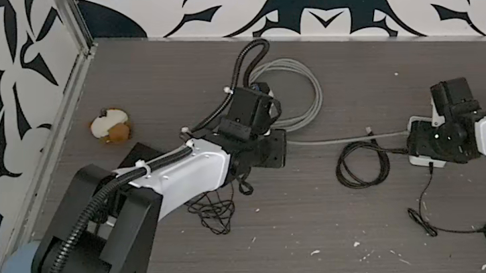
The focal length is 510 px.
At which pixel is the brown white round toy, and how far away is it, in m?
(113, 126), 1.044 m
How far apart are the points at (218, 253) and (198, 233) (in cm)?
5.5
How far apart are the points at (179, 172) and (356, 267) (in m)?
0.446
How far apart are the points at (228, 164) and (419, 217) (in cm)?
42.5
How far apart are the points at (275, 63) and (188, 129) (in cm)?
45.5
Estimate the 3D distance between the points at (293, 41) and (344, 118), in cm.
28.1
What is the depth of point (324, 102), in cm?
111.5
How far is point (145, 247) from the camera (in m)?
0.515
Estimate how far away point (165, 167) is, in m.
0.579
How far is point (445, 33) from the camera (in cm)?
129.2
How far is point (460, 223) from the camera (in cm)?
93.7
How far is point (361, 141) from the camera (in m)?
1.035
